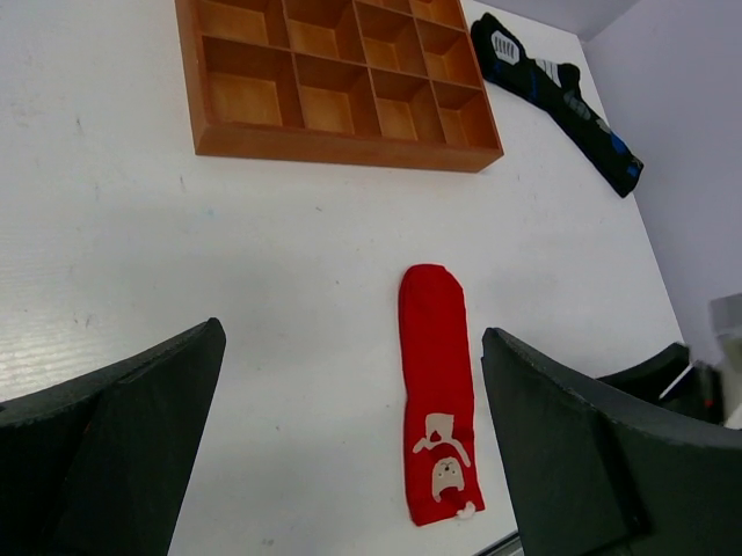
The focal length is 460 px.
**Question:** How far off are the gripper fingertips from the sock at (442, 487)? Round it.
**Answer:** 0.33 meters

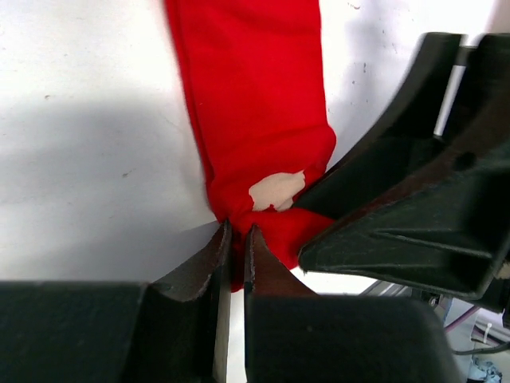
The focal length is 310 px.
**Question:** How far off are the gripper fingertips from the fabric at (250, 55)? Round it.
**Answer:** 0.08 meters

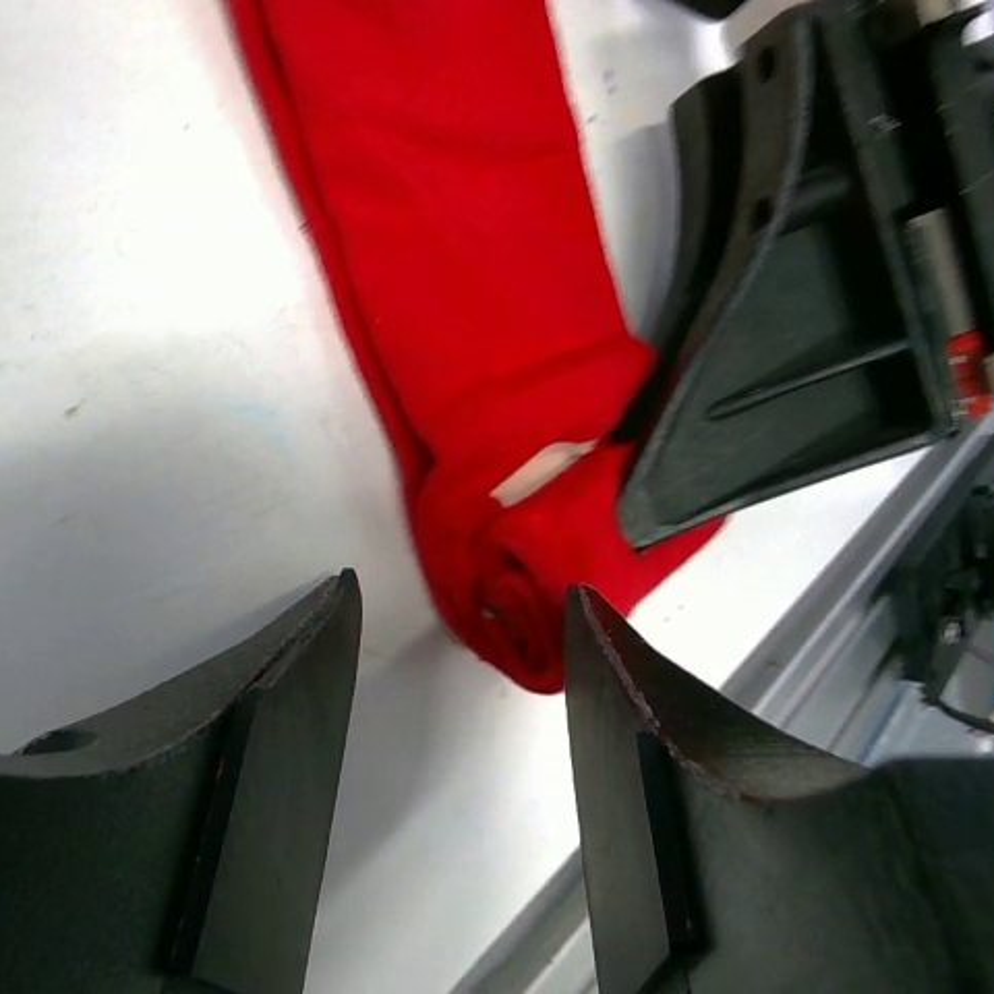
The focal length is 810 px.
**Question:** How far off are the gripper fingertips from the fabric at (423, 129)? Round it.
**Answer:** 0.09 meters

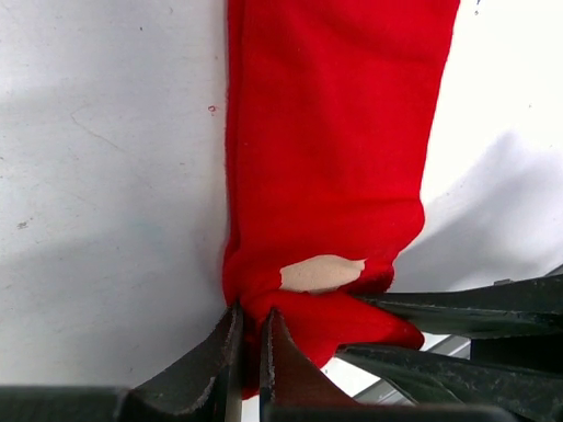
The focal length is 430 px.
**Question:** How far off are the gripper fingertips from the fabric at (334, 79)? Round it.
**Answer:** 0.08 meters

